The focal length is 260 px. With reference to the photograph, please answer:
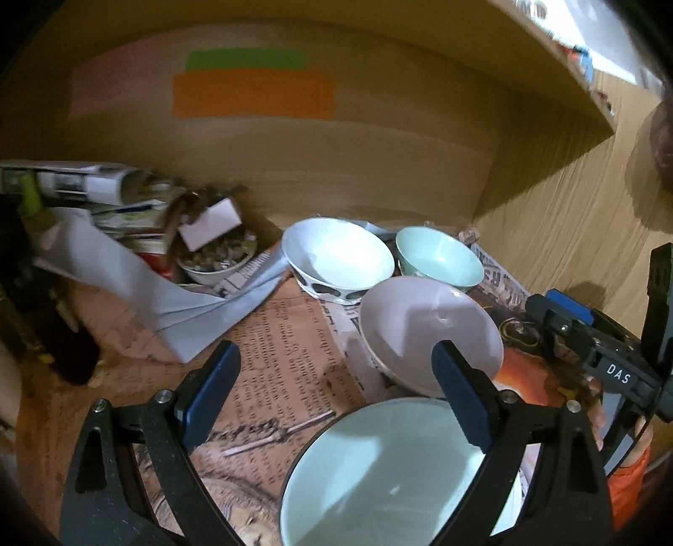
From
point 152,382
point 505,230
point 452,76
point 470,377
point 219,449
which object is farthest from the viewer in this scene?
point 505,230

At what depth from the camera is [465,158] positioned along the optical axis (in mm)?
374

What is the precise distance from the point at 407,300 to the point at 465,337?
0.273 ft

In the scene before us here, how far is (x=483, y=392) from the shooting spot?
0.229ft

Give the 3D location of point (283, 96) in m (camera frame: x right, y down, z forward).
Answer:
(-0.063, -0.213, 0.258)

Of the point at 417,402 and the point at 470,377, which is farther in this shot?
the point at 417,402

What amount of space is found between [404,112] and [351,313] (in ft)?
0.94

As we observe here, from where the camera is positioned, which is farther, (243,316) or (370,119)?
(370,119)

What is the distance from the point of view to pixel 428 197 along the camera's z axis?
0.41m

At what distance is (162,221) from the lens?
0.705 feet

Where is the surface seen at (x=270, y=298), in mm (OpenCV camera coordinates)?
(-78, 33, 301)

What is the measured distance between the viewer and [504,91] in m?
0.29

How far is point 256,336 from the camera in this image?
0.26 m

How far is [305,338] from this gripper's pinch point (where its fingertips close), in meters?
0.15

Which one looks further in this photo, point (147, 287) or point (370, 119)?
point (370, 119)

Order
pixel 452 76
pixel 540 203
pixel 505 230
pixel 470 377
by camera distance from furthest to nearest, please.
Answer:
pixel 505 230 → pixel 540 203 → pixel 452 76 → pixel 470 377

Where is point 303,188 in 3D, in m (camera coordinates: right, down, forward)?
(-0.045, -0.115, 0.348)

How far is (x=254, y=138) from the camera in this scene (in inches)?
11.16

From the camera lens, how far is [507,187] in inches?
14.42

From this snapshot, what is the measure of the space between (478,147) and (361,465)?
0.48 m

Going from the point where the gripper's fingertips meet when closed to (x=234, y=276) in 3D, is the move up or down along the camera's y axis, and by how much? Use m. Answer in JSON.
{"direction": "up", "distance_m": 0.029}

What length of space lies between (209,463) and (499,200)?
546 mm

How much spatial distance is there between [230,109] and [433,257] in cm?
37.3

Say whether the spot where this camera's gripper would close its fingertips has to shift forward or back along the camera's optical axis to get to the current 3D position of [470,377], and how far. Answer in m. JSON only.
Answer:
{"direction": "back", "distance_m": 0.052}

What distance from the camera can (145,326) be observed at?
0.660 feet

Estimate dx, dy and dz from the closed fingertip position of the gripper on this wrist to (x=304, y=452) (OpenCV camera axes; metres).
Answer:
(-0.021, 0.091, 0.016)

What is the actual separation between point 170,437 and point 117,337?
218 millimetres
